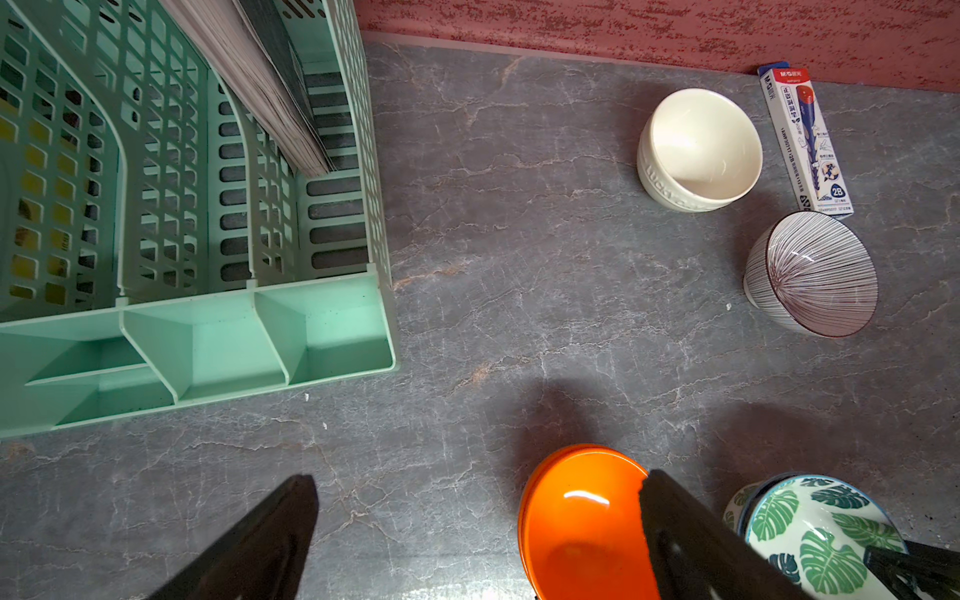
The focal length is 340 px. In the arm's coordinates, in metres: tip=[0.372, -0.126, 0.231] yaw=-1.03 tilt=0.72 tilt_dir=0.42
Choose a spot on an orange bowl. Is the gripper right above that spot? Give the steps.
Orange bowl: pixel (585, 557)
Spot straight below the gripper: (452, 419)
Gap right in the picture ≈ 0.106 m
Gap up in the picture ≈ -0.099 m
Picture right, in the arm's axes = (cos(yaw), sin(yaw)) = (cos(-1.03), sin(-1.03)) = (0.515, -0.857)
Picture up, in the arm's axes = (-sin(yaw), cos(yaw)) = (0.857, 0.515)
Move = gap right × picture right + gap up × picture up = 0.106 × (0.515, -0.857) + (-0.099) × (0.857, 0.515) = (-0.030, -0.142) m
Goal = tip + move = (0.372, -0.126) + (-0.030, -0.142) = (0.342, -0.268) m
Distance to move = √((-0.030)² + (-0.142)²) = 0.145 m
Lined up (within 0.02 m)? 0.145 ≥ 0.02, so no
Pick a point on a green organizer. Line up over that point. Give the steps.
Green organizer: pixel (195, 276)
Spot straight below the gripper: (452, 419)
Gap right in the picture ≈ -0.227 m
Gap up in the picture ≈ 0.116 m
Picture right, in the arm's axes = (cos(yaw), sin(yaw)) = (cos(-1.03), sin(-1.03)) = (0.515, -0.857)
Picture up, in the arm's axes = (-sin(yaw), cos(yaw)) = (0.857, 0.515)
Move = gap right × picture right + gap up × picture up = -0.227 × (0.515, -0.857) + 0.116 × (0.857, 0.515) = (-0.017, 0.254) m
Goal = tip + move = (0.372, -0.126) + (-0.017, 0.254) = (0.355, 0.128) m
Distance to move = √((-0.017)² + 0.254²) = 0.255 m
Lined up before moving (within 0.02 m)? 0.255 ≥ 0.02, so no
